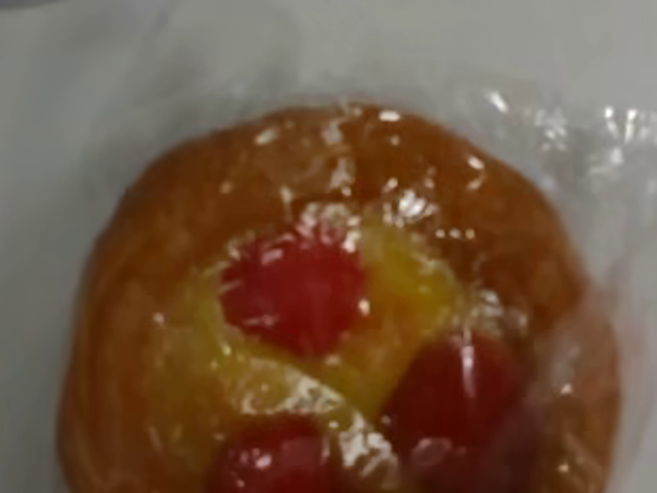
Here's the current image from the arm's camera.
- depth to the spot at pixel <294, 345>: 16.1 cm
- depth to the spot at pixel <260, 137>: 16.2 cm
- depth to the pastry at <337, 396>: 16.1 cm
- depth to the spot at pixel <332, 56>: 18.7 cm
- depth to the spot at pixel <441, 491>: 15.9 cm
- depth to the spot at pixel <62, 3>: 18.4 cm
